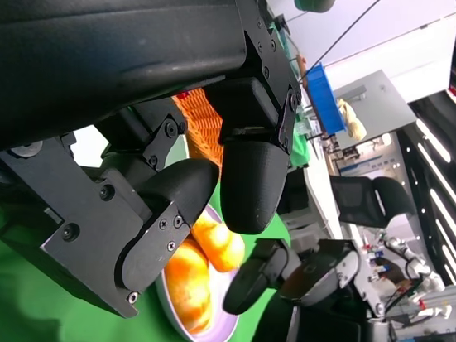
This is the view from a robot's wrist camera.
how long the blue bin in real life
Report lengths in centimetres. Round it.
26 cm or so.

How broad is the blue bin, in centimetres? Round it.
Approximately 8 cm.

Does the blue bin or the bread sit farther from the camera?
The blue bin is deeper.

